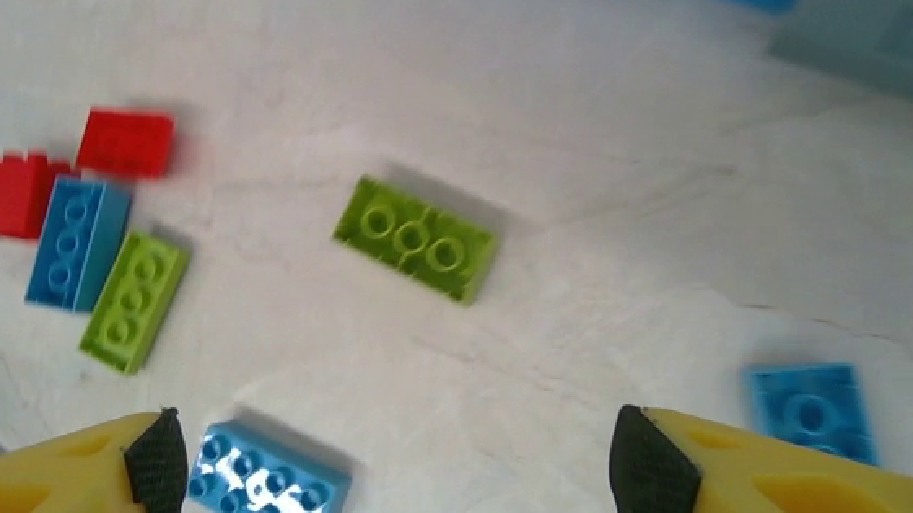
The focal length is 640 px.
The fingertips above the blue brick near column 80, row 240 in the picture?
No

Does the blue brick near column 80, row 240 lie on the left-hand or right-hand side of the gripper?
Left

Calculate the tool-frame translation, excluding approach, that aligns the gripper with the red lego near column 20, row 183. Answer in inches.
7.3 inches to the left and 2.3 inches down

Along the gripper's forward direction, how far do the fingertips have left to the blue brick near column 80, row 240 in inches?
Approximately 8.0 inches

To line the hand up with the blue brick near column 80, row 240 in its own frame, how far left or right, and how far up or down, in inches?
6.0 inches to the left and 3.2 inches down

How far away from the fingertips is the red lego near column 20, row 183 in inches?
Approximately 11.5 inches

